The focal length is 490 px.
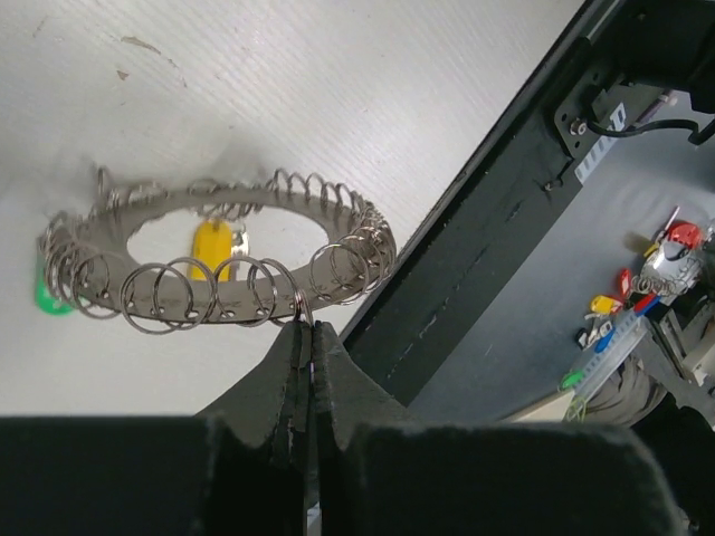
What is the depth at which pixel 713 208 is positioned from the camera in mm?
701

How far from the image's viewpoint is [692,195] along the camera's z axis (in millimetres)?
646

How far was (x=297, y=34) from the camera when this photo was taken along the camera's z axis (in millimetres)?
256

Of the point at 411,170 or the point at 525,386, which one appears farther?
the point at 525,386

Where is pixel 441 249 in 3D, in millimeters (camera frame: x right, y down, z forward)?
(70, -15, 417)

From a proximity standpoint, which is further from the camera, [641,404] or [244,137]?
[641,404]

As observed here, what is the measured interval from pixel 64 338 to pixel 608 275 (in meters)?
0.598

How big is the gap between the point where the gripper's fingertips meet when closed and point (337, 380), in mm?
55

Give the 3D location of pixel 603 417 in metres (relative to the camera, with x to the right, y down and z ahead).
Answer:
(0.475, 0.289, 0.972)

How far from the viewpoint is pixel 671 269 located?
72.6cm

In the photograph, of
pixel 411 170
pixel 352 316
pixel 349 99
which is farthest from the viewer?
pixel 352 316

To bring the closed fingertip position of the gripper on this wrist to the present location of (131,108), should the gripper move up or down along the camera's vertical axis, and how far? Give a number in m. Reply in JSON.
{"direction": "up", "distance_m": 0.097}

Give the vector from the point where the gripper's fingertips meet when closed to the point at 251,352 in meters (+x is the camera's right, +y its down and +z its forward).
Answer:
(-0.064, 0.042, 0.200)

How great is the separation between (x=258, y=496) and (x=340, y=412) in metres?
0.030

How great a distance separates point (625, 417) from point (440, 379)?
0.669 meters

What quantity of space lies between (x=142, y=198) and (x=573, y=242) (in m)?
0.447

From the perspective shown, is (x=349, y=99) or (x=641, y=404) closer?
(x=349, y=99)

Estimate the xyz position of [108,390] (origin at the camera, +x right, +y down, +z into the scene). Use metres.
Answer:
(-0.159, 0.078, 0.296)

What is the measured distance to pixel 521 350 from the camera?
590 mm

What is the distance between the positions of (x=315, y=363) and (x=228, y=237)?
0.197 m

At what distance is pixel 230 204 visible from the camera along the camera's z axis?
27.8 centimetres

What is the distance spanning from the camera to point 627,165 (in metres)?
0.520

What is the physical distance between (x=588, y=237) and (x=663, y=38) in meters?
0.216

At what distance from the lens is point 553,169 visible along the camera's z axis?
44.7cm

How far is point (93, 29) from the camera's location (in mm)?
203

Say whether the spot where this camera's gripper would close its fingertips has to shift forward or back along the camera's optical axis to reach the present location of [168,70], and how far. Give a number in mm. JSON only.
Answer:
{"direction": "forward", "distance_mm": 80}

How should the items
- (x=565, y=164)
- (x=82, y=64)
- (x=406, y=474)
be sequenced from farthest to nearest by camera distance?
(x=565, y=164)
(x=82, y=64)
(x=406, y=474)
